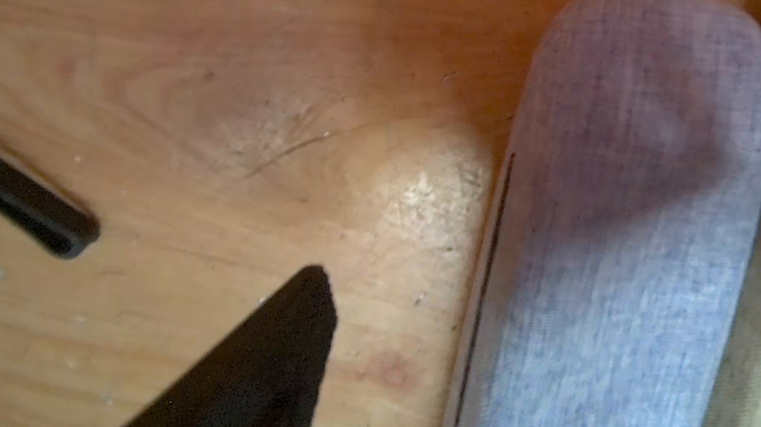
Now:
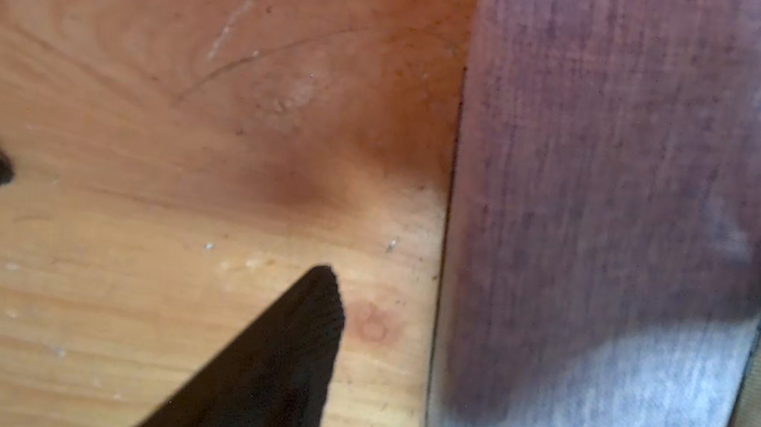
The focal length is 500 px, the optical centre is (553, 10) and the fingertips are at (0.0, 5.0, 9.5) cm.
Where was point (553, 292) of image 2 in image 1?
[572, 331]
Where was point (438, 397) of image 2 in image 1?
[473, 424]
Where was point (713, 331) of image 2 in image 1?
[686, 368]
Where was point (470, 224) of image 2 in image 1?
[516, 276]
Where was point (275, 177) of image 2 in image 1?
[328, 239]
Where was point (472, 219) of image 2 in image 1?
[518, 272]
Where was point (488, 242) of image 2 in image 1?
[530, 289]
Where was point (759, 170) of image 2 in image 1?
[723, 239]
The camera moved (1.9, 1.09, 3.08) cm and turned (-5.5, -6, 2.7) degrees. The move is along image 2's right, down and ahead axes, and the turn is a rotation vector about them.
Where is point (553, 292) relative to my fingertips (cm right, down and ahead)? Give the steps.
Match in image 1: (572, 331)
Lens distortion: small
Corrected for the turn = (572, 331) rotated by (5.5, 6, -2.7) degrees = (636, 268)
Parallax in x = 636 - 553 = 83 px
Pixels from centre = 636 - 553 = 83 px
Depth = (focal length * move right - pixels from centre * move ahead) / parallax = (500 * 1.9 - 83 * 3.08) / 83 = (950 - 255.64) / 83 = 694.36 / 83 = 8.4 cm
Right of the camera: about 0.0 cm
Down from the camera: about 4.4 cm
From the fingertips = (right, down, depth) - fingertips = (0.0, 4.4, 8.4) - (0.0, 5.0, 9.5) = (0.0, -0.6, -1.1) cm
Between the fingers? maybe
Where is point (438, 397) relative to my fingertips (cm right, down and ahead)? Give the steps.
Match in image 1: (473, 424)
Lens distortion: small
Corrected for the turn = (473, 424) rotated by (5.5, 6, -2.7) degrees = (547, 348)
Parallax in x = 547 - 438 = 109 px
Pixels from centre = 547 - 553 = -6 px
Depth = (focal length * move right - pixels from centre * move ahead) / parallax = (500 * 1.9 - (-6) * 3.08) / 109 = (950 - (-18.48)) / 109 = 968.48 / 109 = 8.9 cm
Right of the camera: about -2.1 cm
Down from the camera: about 6.5 cm
From the fingertips = (right, down, depth) - fingertips = (-2.1, 6.5, 8.9) - (0.0, 5.0, 9.5) = (-2.1, 1.5, -0.6) cm
Between the fingers? maybe
